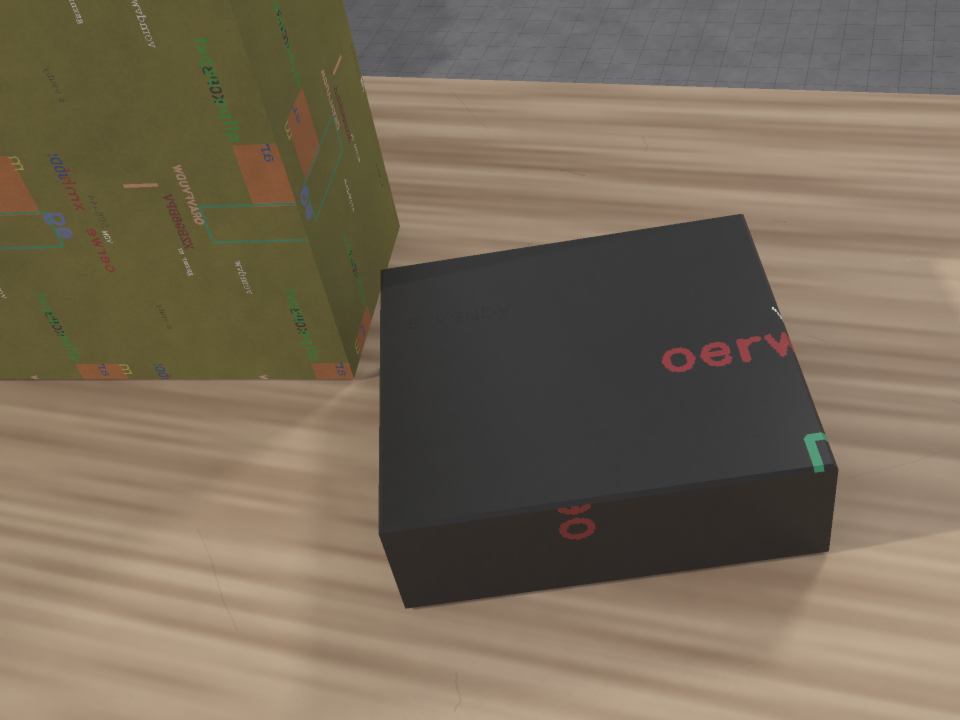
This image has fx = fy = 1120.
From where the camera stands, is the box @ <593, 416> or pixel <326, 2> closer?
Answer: the box @ <593, 416>
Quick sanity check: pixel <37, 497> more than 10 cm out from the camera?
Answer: yes
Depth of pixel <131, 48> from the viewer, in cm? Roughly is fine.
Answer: 21 cm
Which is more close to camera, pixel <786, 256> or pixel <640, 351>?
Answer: pixel <640, 351>
